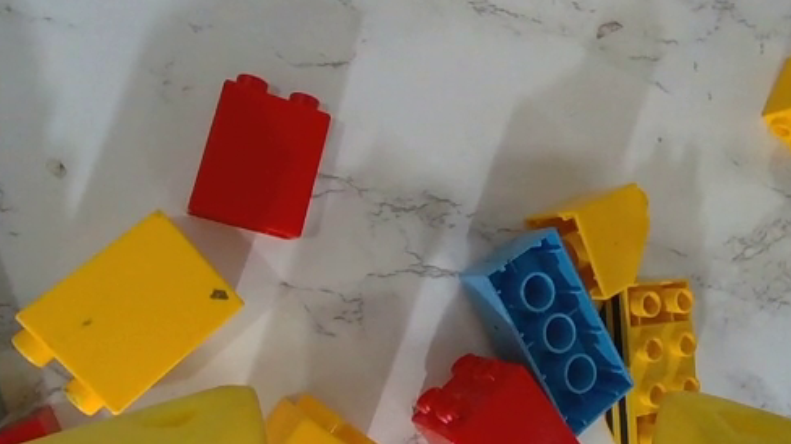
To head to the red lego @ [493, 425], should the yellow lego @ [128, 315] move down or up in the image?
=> Down.
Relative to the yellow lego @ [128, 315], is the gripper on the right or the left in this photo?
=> Right.
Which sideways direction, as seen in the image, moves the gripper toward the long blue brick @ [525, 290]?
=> Right.
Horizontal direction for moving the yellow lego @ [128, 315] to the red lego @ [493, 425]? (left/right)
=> Right.
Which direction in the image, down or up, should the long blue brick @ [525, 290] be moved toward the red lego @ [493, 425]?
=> Down.
